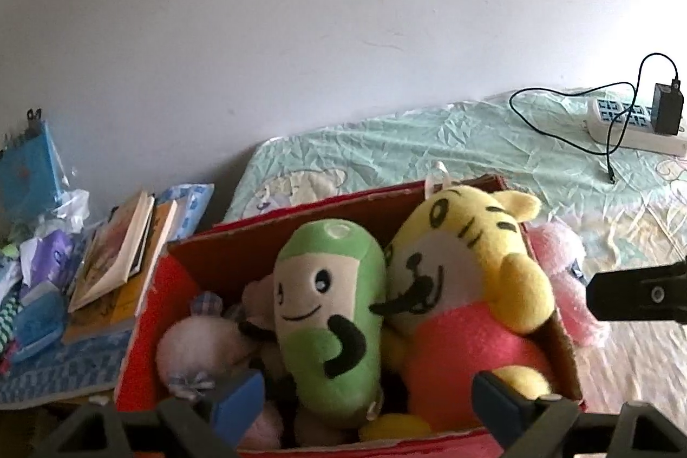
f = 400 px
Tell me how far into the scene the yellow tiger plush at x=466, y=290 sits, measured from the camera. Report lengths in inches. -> Approximately 8.7in.
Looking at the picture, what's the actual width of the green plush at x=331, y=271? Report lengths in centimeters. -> It's about 6.5cm across.
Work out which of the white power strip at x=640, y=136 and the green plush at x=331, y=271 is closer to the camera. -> Pretty sure it's the green plush.
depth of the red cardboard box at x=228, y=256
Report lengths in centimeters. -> Approximately 33.6cm.
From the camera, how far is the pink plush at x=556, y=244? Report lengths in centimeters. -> Maybe 30.2cm.
